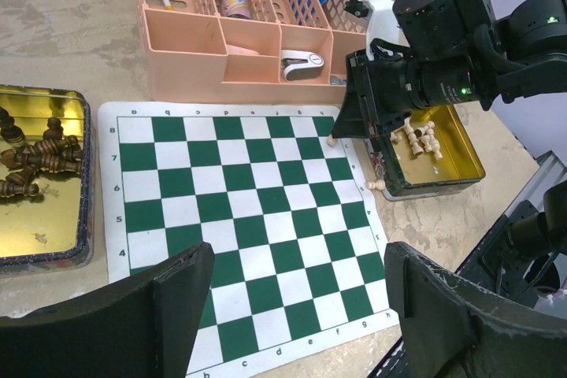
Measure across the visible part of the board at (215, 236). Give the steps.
Actual span ≈ 33.2 cm
Opposite edges: (107, 245), (381, 223)
Span in the image = √((381 − 107)² + (245 − 223)²) = 275 px
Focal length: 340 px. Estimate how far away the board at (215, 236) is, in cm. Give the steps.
Distance from the camera = focal length × actual span ÷ span in the image = 340 × 33.2 ÷ 275 = 41.0 cm
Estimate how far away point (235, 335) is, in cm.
34.8
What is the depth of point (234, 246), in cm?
38.6
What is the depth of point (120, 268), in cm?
33.2
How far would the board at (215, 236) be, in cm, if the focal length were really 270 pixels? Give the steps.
Distance from the camera = focal length × actual span ÷ span in the image = 270 × 33.2 ÷ 275 = 32.6 cm
